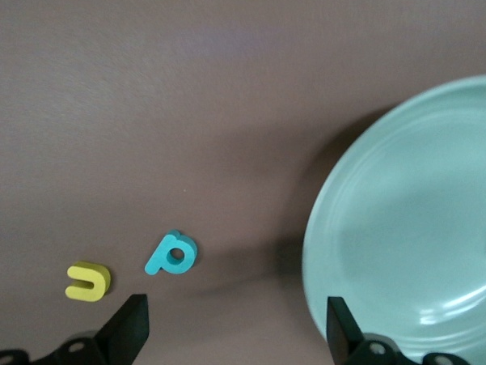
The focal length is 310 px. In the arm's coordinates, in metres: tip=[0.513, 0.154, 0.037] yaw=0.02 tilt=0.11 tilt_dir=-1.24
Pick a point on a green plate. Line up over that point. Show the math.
Green plate: pixel (388, 237)
Spot straight below the gripper: (241, 265)
Error right in the picture ≈ 0.096 m
Error up in the picture ≈ 0.019 m
Picture right, in the arm's axes = (cos(yaw), sin(yaw)) = (cos(0.02), sin(0.02)) = (1.000, 0.020)
Picture up, in the arm's axes = (-sin(yaw), cos(yaw)) = (-0.020, 1.000)
Move = error right × picture right + error up × picture up = 0.096 × (1.000, 0.020) + 0.019 × (-0.020, 1.000) = (0.096, 0.021) m
Target = tip + move = (0.513, 0.154) + (0.096, 0.021) = (0.609, 0.175) m
Distance to move = √(0.096² + 0.021²) = 0.098 m
Already lined up (within 0.02 m)? 0.098 ≥ 0.02, so no
